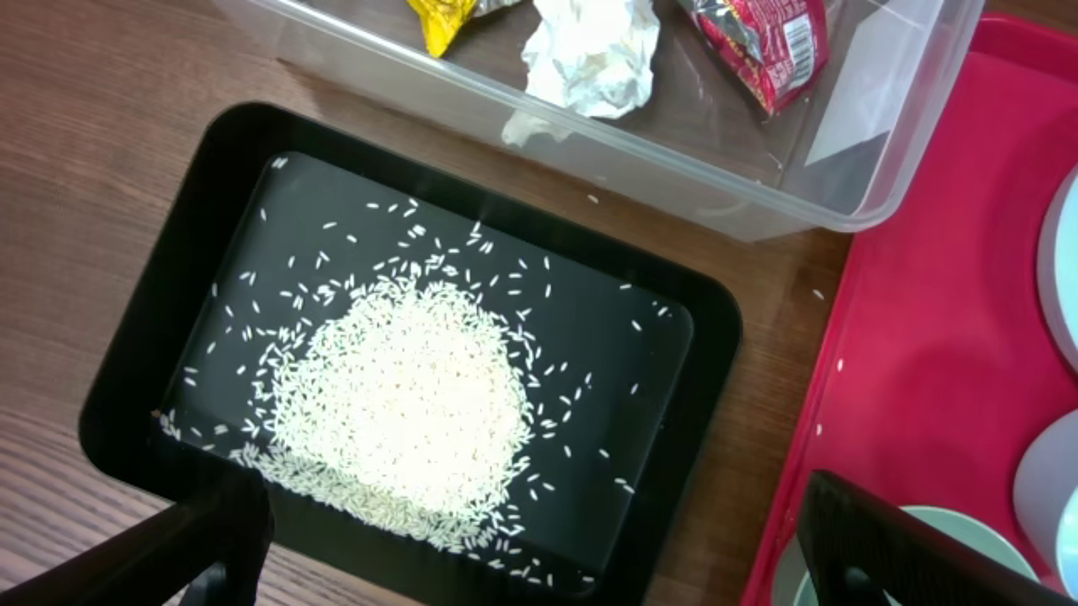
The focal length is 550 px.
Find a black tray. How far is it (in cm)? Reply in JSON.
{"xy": [597, 536], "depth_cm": 28.4}
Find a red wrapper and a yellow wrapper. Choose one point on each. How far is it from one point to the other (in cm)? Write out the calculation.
Red wrapper: pixel (765, 34), depth ~ 25.3 cm
Yellow wrapper: pixel (443, 27), depth ~ 28.5 cm
Gap in the image plane ~ 15.6 cm
Depth gap = 28.5 - 25.3 = 3.2 cm
Total distance = sqrt(gap in the image plane**2 + depth gap**2) = sqrt(15.6**2 + 3.2**2) = 15.9 cm
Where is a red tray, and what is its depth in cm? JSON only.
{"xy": [945, 381], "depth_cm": 29.3}
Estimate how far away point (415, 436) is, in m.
0.282
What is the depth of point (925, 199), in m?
0.299
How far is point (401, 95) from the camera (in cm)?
26.7
